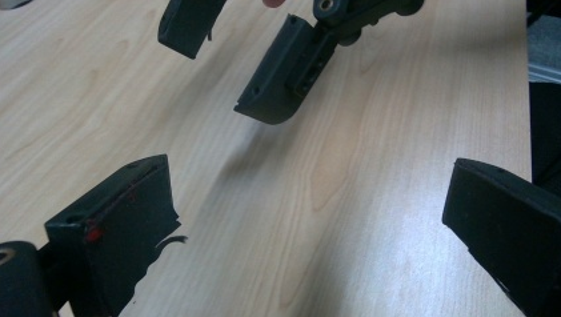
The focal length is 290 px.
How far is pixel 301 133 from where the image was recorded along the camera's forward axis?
8.39 inches

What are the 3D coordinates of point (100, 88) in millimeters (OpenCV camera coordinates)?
(-153, -60, 245)

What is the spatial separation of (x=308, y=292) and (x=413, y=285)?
0.192 feet

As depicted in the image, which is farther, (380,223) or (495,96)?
(495,96)

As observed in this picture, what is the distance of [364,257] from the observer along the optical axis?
168 millimetres

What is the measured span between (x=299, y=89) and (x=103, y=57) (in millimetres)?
241

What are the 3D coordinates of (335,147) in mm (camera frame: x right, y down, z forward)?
(39, -8, 206)

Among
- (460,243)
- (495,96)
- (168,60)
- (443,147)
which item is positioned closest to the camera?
(460,243)

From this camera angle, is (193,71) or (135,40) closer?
(193,71)

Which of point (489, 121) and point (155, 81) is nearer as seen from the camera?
point (489, 121)

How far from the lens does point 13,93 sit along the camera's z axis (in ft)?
0.81

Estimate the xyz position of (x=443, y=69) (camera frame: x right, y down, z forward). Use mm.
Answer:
(136, -74, 241)

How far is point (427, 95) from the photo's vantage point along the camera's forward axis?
22.8 centimetres

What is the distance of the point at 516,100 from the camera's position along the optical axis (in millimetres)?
222

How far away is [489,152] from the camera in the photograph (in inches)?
7.87

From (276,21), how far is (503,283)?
10.72 inches

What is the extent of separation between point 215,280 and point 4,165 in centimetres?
18.2

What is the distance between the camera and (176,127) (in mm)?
221

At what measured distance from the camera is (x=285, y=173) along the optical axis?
0.20 meters

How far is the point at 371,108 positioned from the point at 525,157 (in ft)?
0.36

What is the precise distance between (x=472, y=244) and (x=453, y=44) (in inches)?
9.39

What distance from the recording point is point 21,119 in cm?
23.2

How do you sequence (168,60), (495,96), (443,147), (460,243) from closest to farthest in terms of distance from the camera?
1. (460,243)
2. (443,147)
3. (495,96)
4. (168,60)
